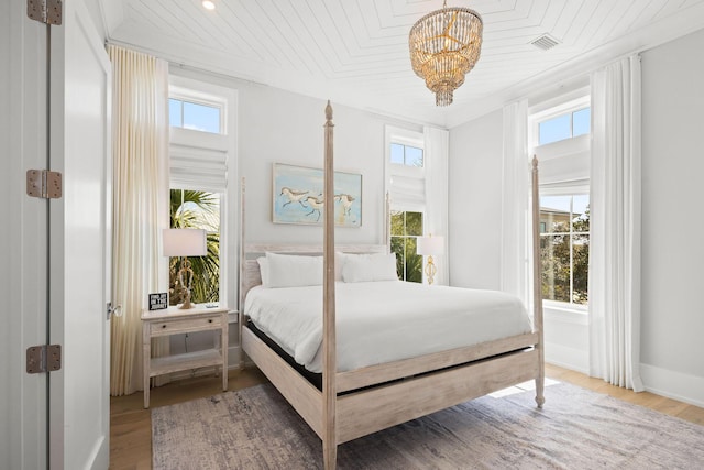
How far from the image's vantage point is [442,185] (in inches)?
201

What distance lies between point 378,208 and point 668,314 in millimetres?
3060

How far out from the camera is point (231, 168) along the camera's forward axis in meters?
3.59

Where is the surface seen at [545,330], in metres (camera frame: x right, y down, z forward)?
(2.20, 1.09, 3.92)

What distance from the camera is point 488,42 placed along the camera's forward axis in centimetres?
321

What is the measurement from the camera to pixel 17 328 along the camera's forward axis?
1.17 m

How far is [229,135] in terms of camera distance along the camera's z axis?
11.8 ft

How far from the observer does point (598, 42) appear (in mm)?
3184

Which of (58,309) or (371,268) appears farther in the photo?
(371,268)

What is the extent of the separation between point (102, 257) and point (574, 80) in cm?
441

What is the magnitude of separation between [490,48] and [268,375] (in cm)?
354

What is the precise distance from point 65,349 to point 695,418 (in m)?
3.87

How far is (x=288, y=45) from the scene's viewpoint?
3311 mm

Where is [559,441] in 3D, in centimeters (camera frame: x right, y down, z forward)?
(131, 131, 218)

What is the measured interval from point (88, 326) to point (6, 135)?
2.75 ft

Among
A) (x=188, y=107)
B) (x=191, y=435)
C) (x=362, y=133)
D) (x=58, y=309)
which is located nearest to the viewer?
(x=58, y=309)

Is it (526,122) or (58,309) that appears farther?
(526,122)

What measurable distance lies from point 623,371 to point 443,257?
7.93 feet

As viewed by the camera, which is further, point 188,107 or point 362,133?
point 362,133

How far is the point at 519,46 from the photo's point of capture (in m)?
3.29

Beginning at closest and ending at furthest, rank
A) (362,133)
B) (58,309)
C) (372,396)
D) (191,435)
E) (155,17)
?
(58,309) < (372,396) < (191,435) < (155,17) < (362,133)

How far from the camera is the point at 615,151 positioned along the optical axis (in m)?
3.18

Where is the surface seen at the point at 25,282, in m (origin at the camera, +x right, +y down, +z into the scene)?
(-1.12, 0.16, 1.18)
